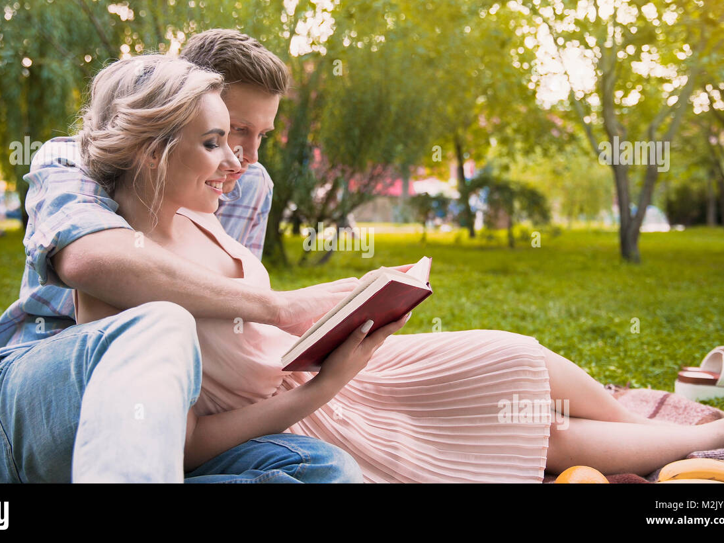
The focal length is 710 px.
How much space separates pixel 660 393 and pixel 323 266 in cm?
747

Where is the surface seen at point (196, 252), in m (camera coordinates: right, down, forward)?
(-0.48, -0.05, 2.03)

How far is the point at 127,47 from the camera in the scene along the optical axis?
10.2 metres

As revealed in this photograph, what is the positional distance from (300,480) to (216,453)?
0.28 metres

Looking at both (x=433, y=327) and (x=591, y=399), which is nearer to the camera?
(x=591, y=399)

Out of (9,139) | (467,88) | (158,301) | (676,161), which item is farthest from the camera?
(676,161)

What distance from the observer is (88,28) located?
10316 mm

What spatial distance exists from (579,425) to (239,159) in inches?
58.5

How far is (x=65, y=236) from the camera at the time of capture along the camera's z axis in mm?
1651

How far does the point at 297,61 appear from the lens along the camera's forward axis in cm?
964

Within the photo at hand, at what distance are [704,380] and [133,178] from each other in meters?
3.16

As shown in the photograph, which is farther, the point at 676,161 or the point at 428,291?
the point at 676,161

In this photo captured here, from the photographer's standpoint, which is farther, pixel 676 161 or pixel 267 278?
pixel 676 161

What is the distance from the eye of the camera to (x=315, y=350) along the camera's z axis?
1.78 m

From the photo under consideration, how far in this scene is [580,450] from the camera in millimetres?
2444

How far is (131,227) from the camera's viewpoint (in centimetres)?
190

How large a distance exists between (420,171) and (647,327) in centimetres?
1937

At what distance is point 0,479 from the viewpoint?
172 cm

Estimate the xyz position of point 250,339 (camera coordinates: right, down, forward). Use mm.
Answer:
(-313, 190, 1962)

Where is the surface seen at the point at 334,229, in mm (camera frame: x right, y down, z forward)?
(-449, -681, 11343)

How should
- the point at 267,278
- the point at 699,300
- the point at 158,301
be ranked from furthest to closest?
the point at 699,300 > the point at 267,278 > the point at 158,301

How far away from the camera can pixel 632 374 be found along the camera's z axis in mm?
4620
